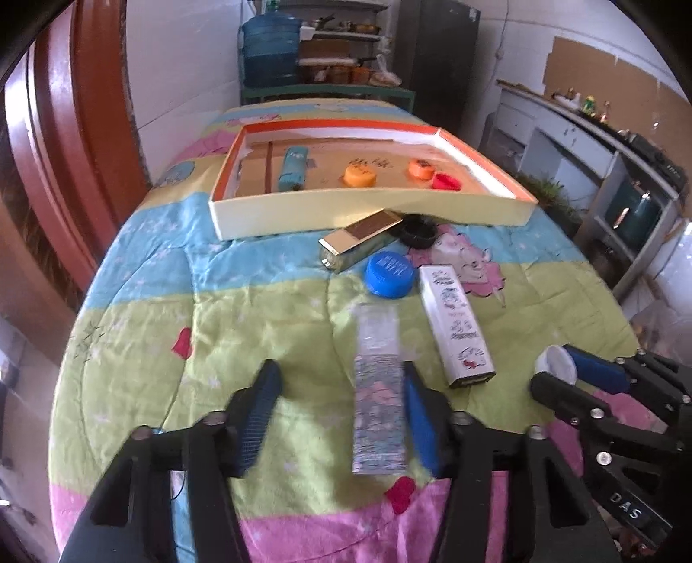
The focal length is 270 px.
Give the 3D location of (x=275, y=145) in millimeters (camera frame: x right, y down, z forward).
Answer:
(-88, -203, 310)

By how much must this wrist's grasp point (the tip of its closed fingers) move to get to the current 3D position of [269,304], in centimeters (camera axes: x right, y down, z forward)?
(-4.0, -3.1, 1.6)

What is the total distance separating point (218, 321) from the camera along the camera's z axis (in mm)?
136

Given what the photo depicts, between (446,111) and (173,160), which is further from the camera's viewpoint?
(446,111)

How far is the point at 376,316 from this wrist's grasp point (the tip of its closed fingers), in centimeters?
3.1

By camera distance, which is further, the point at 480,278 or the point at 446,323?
the point at 480,278

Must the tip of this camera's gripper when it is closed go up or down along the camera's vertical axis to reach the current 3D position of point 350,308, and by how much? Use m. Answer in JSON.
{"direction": "up", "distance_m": 0.029}

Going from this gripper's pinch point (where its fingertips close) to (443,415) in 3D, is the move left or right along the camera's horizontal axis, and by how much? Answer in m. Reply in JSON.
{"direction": "right", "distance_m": 0.035}

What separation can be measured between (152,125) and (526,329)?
452 mm

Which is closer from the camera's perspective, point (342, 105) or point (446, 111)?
point (342, 105)

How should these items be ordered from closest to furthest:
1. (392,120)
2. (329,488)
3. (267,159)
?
(329,488) < (267,159) < (392,120)

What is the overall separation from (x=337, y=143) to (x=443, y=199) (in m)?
0.203

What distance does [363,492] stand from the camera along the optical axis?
0.290 feet

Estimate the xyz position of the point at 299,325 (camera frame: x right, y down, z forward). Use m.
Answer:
(-0.022, 0.015, 0.140)

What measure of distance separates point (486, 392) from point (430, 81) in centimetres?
239.7

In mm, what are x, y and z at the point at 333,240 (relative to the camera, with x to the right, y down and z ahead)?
(-5, -35, 162)

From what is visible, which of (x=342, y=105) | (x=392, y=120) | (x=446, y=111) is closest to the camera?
(x=392, y=120)

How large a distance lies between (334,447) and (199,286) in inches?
4.80

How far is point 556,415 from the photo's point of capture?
96 mm

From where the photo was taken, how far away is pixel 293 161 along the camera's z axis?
0.770 ft

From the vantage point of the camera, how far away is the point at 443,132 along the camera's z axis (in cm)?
33.4

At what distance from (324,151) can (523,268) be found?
9.87 inches

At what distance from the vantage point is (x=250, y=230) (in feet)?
0.585

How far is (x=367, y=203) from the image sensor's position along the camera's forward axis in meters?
0.181

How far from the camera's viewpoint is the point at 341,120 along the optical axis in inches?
12.45

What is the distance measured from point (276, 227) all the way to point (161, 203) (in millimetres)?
148

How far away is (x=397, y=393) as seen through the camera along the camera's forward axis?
0.346ft
